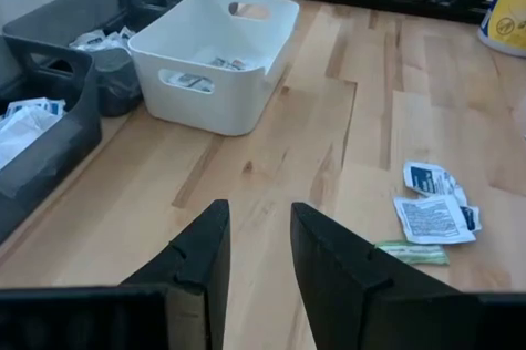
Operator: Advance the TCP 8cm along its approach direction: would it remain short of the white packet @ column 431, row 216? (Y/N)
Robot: Y.
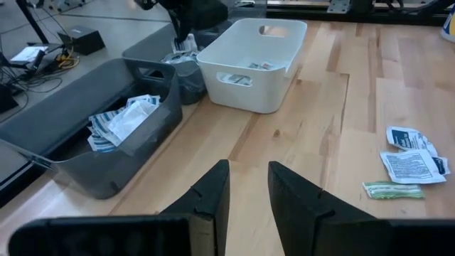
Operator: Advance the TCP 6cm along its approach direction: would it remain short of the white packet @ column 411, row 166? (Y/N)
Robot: Y.
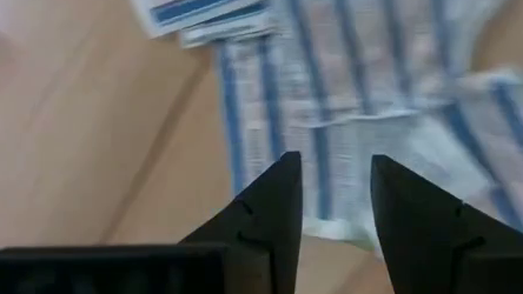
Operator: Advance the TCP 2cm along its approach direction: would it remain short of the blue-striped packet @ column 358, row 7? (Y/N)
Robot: Y.
